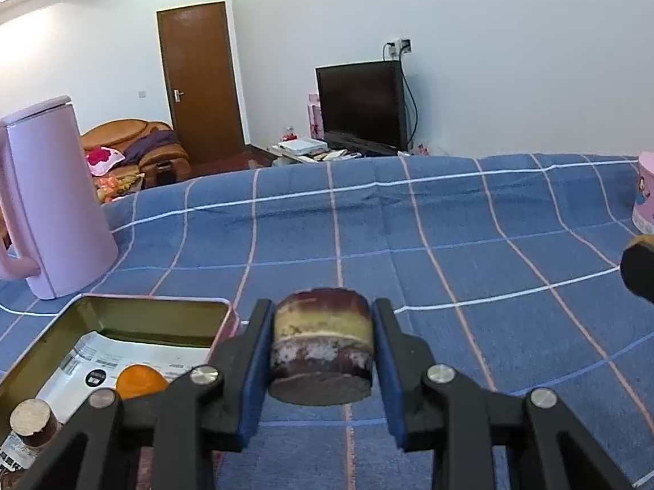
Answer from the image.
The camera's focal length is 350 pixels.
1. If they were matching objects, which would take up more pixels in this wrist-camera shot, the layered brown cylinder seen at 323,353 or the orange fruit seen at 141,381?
the layered brown cylinder
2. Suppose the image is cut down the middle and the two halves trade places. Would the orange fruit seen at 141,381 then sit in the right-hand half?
yes
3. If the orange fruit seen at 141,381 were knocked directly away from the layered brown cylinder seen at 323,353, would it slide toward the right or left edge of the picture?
left
